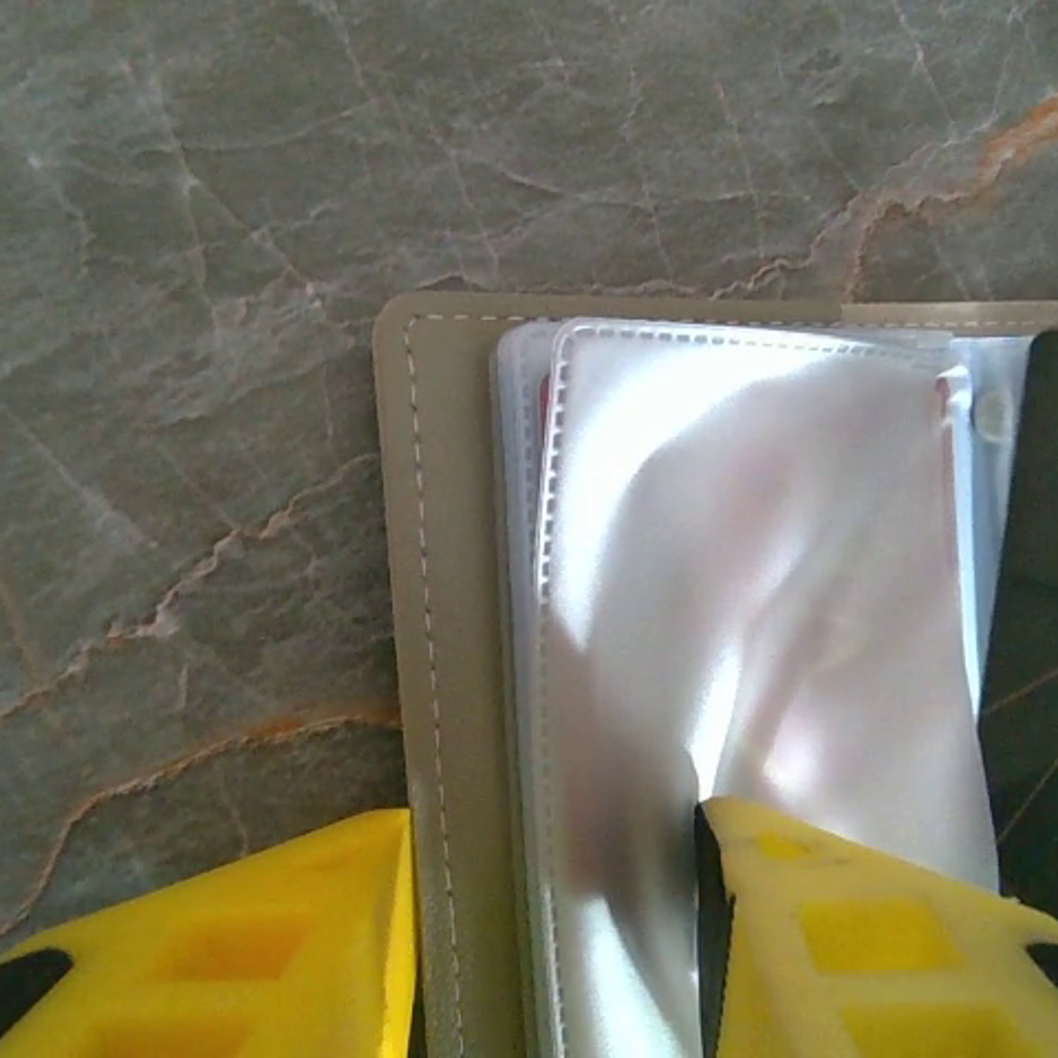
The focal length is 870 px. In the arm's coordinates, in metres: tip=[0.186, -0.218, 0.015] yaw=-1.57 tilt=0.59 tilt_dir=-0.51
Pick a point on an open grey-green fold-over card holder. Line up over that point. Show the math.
Open grey-green fold-over card holder: at (439, 664)
Spot straight below the gripper: (566, 851)
Error right in the image ≈ -0.013 m
Error up in the image ≈ 0.021 m
Image right, in the arm's axes = (cos(yaw), sin(yaw)) = (cos(-1.57), sin(-1.57)) = (0.001, -1.000)
Image up, in the arm's axes = (-sin(yaw), cos(yaw)) = (1.000, 0.001)
Move = error right × image right + error up × image up = -0.013 × (0.001, -1.000) + 0.021 × (1.000, 0.001) = (0.021, 0.013) m
Goal = tip + move = (0.186, -0.218) + (0.021, 0.013) = (0.207, -0.205) m
Length of the move = √(0.021² + 0.013²) = 0.025 m
Lined up to begin with (within 0.02 m)? 0.025 ≥ 0.02, so no
